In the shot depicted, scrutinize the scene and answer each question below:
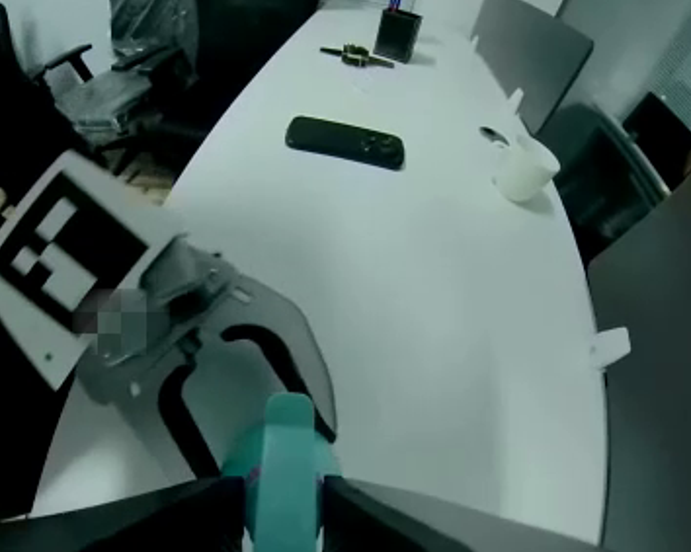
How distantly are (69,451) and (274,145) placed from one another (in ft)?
1.45

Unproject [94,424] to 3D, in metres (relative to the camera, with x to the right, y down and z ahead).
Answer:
(-0.210, 0.120, 0.171)

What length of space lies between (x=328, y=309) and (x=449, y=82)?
70.8cm

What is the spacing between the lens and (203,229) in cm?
30.4

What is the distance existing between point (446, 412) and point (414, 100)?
57.8cm

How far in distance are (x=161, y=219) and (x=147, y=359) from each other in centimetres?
7.2

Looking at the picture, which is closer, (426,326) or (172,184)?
(426,326)

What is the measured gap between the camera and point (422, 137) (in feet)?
1.63

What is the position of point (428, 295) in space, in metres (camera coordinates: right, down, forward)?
(0.089, 0.019, 0.319)

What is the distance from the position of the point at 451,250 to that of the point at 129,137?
166.0 cm

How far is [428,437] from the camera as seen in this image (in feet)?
0.78

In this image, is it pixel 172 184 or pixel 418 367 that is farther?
pixel 172 184

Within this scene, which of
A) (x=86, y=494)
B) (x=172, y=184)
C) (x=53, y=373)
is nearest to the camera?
(x=53, y=373)

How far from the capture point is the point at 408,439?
23.4 cm

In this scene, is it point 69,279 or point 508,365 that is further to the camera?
point 508,365

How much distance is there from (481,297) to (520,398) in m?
0.12

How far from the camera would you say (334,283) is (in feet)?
0.99

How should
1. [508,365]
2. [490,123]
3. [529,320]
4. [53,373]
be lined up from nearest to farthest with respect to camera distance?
[53,373], [508,365], [529,320], [490,123]

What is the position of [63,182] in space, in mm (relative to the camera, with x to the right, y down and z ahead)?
(-108, -44, 85)

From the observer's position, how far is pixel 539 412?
27.8 centimetres

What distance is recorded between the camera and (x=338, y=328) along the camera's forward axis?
0.904 ft

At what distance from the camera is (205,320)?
0.461 feet

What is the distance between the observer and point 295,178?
376mm
